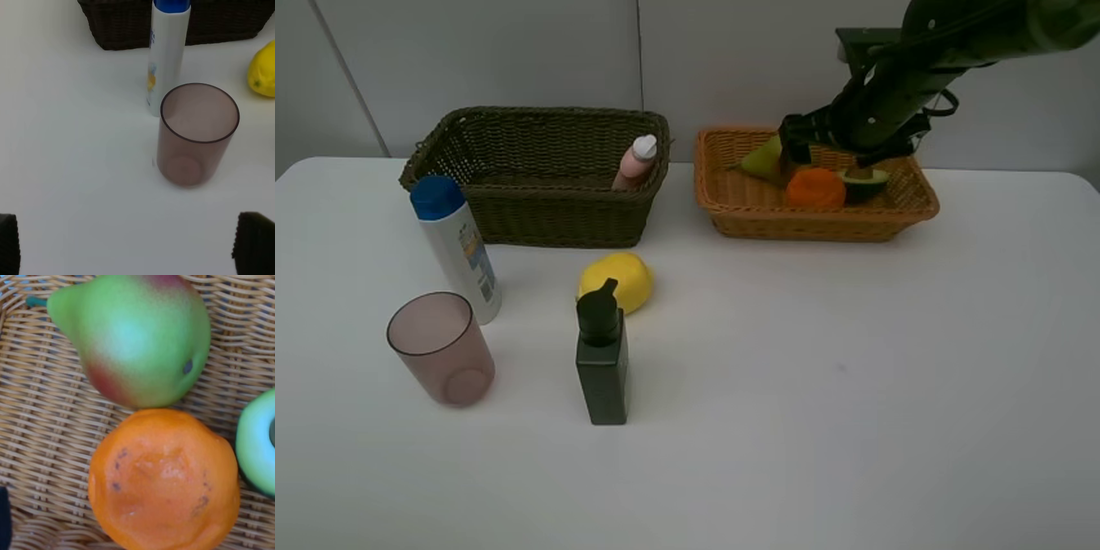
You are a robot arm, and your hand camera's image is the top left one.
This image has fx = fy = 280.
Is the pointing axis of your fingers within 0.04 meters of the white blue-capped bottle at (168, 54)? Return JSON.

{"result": false}

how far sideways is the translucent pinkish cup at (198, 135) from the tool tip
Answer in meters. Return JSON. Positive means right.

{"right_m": 0.094}

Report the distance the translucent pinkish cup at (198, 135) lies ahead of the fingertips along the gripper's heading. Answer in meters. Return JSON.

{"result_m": 0.202}

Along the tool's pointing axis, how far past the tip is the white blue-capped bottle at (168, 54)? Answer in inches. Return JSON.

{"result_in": 9.6}

